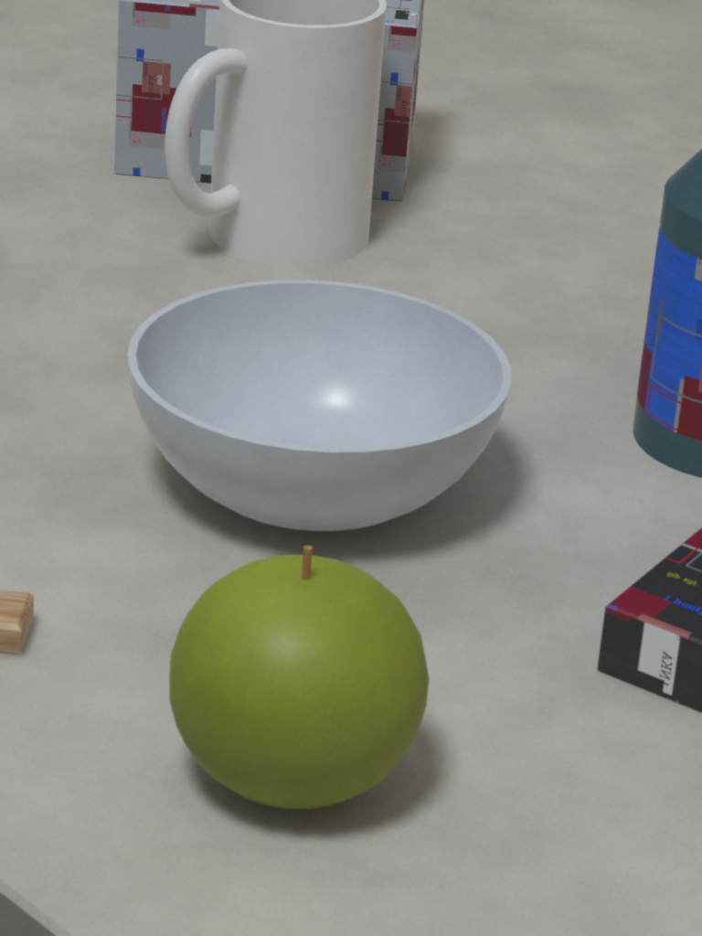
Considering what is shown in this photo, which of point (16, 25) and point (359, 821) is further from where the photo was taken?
point (16, 25)

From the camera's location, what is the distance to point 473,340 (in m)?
0.977

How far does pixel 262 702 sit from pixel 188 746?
3.8 centimetres

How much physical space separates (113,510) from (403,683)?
20.6 centimetres

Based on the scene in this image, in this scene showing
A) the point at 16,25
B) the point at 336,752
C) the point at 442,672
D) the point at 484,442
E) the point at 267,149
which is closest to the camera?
the point at 336,752

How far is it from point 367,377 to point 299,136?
5.89 inches

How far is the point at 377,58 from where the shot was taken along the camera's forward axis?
1.116 m

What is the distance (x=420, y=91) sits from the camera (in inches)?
52.41

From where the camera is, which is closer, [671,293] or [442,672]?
[442,672]

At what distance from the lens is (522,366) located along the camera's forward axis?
3.509ft

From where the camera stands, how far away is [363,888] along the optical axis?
768mm

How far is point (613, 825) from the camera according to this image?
0.803 metres

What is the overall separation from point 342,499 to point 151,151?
0.350 metres

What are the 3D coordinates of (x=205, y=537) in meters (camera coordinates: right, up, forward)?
(-0.050, -0.024, 0.936)

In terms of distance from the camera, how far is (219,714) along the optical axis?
765 millimetres

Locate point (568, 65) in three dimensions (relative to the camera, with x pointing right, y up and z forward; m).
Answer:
(0.111, 0.205, 1.379)

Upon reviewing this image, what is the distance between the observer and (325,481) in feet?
2.936

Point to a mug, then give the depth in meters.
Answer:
(286, 129), 1.109 meters
